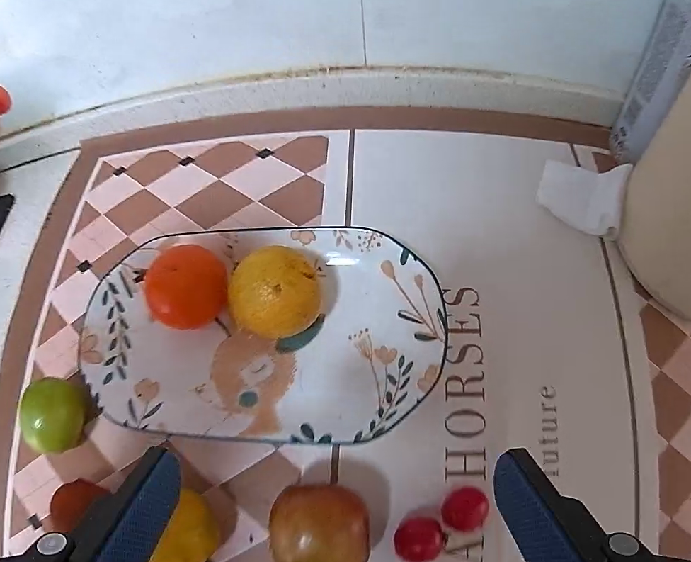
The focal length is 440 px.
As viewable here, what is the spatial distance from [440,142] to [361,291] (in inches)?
7.11

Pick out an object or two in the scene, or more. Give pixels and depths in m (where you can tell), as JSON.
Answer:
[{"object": "apple", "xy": [319, 533], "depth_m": 0.202}, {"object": "crumpled white tissue", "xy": [580, 196], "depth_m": 0.350}, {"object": "grey can", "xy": [672, 58]}, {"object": "patterned oval plate", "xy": [374, 306], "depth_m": 0.315}, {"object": "yellow fruit", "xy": [273, 292], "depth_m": 0.264}]

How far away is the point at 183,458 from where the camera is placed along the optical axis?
0.278m

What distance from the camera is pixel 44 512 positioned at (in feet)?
0.847

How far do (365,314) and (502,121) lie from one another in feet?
0.856

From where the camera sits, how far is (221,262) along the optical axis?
308 millimetres

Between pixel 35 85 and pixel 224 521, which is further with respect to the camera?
pixel 35 85

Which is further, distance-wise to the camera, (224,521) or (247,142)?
(247,142)

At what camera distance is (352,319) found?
312 millimetres

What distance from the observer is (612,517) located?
234mm

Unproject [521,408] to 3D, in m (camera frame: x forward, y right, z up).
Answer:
(0.279, 0.124, -0.086)

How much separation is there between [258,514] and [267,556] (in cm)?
3.0

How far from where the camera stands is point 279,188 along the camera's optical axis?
38.5cm

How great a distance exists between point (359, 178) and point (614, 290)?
24.1cm

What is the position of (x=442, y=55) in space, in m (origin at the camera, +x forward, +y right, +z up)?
(0.379, 0.093, 0.221)

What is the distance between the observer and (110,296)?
32.2 centimetres

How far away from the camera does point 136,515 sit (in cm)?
7.8

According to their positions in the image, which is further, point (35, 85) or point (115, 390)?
point (35, 85)
